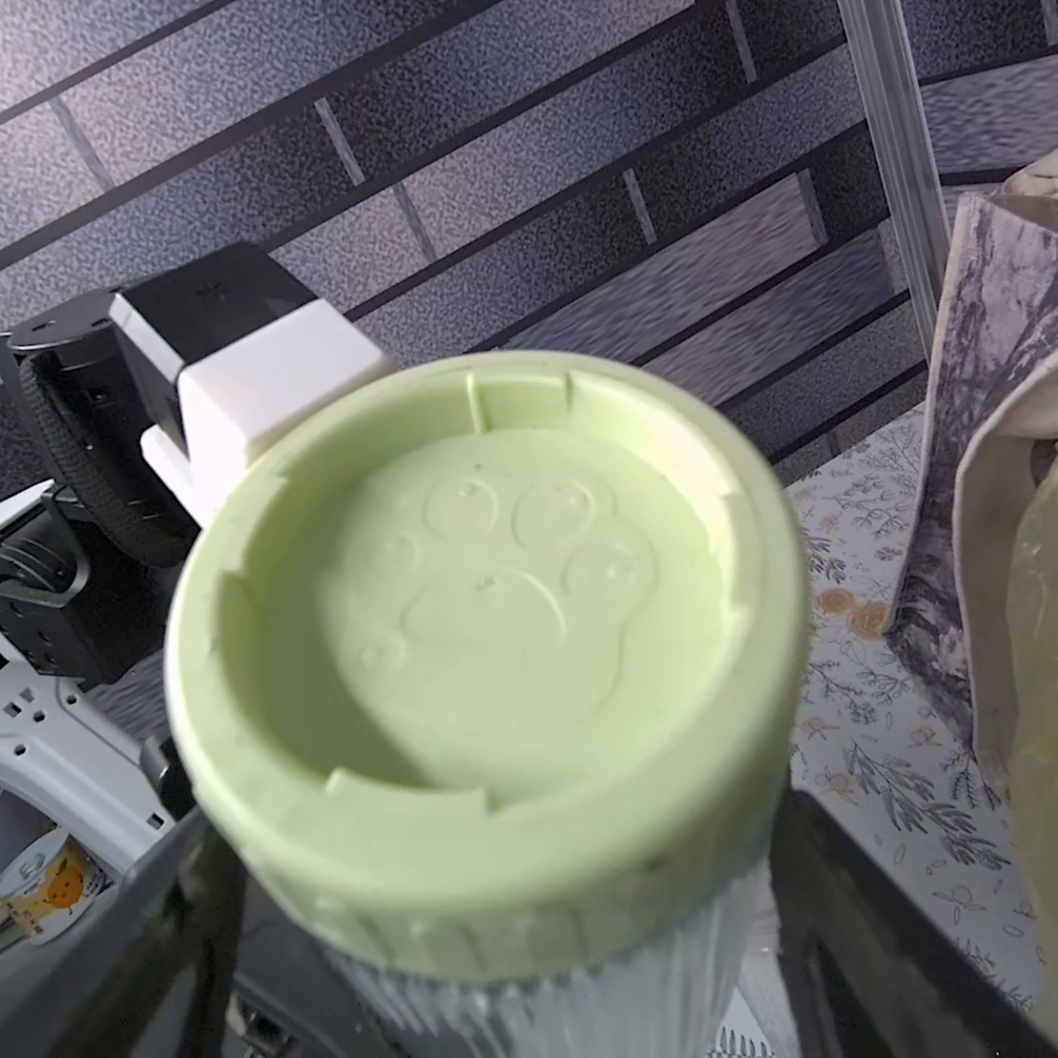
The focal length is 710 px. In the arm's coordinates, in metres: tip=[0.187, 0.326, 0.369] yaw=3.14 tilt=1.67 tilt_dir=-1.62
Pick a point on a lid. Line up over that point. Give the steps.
Lid: pixel (485, 629)
Where the gripper would land: (502, 835)
Offset right in the picture ≈ 0.011 m, ignoring height (the point only appears left of the landing spot because of the viewpoint)
Offset up in the picture ≈ -0.002 m
Picture right, in the arm's axes = (cos(yaw), sin(yaw)) = (cos(3.14), sin(3.14)) = (-1.000, 0.002)
Picture up, in the arm's axes = (-sin(yaw), cos(yaw)) = (-0.002, -1.000)
Move = offset right · picture right + offset up · picture up = 0.011 · (-1.000, 0.002) + (-0.002) · (-0.002, -1.000) = (-0.011, 0.002) m
Goal = tip + move = (0.187, 0.326) + (-0.011, 0.002) = (0.176, 0.328) m
Distance to move = √((-0.011)² + 0.002²) = 0.011 m
Already lined up (within 0.02 m)? 0.011 < 0.02, so yes
